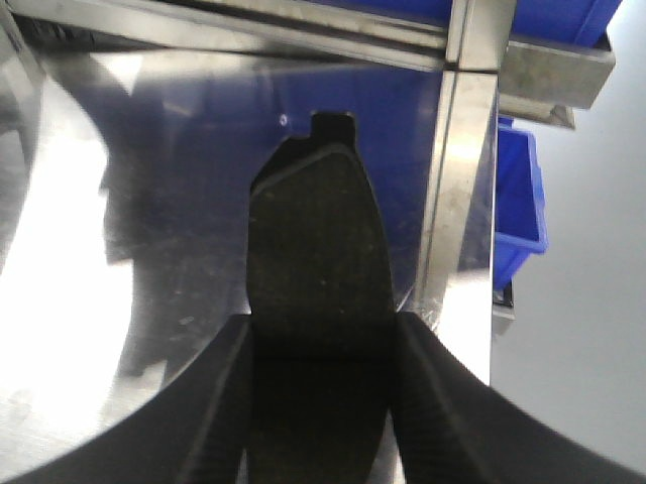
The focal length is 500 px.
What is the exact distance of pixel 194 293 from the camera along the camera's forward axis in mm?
401

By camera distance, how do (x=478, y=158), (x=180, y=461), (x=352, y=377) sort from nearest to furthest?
(x=180, y=461)
(x=352, y=377)
(x=478, y=158)

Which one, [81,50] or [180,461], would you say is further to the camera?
[81,50]

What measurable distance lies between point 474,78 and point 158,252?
402 millimetres

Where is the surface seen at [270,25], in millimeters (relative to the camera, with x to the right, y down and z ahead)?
(-68, -258, 642)

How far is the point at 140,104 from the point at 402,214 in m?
0.336

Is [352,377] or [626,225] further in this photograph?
[626,225]

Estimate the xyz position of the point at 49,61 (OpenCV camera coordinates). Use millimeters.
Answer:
(-355, -216, 653)

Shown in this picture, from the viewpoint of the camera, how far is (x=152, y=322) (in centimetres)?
38.4

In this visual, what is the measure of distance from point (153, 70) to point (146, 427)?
24.71 inches

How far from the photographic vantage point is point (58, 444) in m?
0.325

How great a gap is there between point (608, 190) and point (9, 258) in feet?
4.673

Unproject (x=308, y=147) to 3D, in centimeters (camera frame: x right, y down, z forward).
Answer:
(-0.3, -1.7, 11.0)

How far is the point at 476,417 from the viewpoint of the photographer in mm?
72

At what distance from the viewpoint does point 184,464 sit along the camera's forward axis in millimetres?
61

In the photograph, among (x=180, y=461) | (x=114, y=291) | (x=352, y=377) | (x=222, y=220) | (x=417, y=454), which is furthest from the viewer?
(x=222, y=220)

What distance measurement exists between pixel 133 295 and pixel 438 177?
29.2 centimetres

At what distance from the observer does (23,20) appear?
2.250 feet

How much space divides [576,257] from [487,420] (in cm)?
126.4

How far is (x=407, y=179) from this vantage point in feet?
1.573

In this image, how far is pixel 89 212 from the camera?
46.4cm

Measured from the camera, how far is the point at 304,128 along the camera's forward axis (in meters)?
0.540

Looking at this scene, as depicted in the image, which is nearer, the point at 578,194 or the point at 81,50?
the point at 81,50
